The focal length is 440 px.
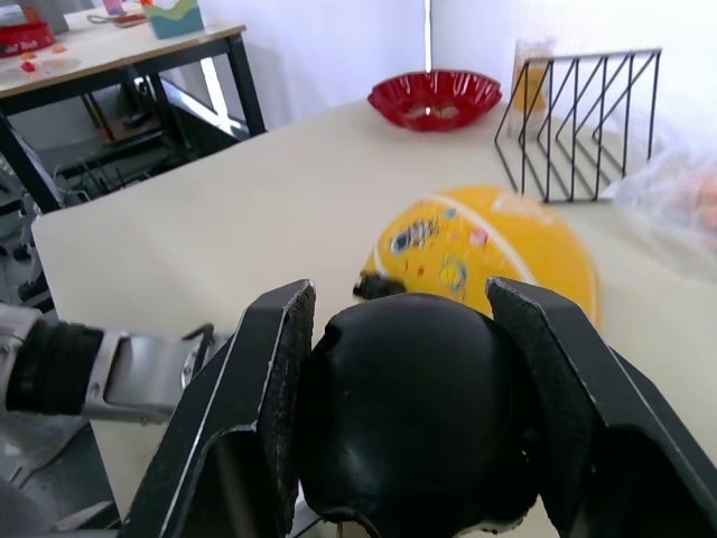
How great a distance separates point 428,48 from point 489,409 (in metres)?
1.089

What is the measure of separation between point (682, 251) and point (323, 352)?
1.633 feet

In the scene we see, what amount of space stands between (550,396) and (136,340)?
1.007 feet

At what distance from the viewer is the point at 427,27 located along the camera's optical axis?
39.06 inches

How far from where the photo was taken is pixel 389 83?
873 mm

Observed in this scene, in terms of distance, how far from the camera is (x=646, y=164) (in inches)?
23.14

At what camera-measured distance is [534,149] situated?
2.163 ft

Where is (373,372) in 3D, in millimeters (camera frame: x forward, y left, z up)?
(74, -3, -18)

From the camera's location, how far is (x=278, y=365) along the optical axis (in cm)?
6.9

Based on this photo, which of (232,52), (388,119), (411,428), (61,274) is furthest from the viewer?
(232,52)

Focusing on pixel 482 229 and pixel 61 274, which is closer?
pixel 482 229

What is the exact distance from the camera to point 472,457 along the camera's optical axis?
6.6 cm

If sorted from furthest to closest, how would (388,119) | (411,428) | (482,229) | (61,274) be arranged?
(388,119) > (61,274) > (482,229) > (411,428)

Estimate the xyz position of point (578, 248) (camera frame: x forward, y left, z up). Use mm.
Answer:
(284, -143, 10)

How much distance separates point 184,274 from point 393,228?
33.0 centimetres

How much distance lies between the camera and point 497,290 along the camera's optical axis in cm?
9.2

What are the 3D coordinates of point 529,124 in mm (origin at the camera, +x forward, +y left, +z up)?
(681, -267, 216)

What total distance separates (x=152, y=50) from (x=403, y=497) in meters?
1.616

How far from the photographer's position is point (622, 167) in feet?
1.905

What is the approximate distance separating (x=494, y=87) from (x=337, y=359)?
32.22 inches

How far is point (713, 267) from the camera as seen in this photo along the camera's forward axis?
0.430 meters

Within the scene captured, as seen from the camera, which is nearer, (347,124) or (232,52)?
(347,124)

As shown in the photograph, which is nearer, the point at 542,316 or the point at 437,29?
the point at 542,316
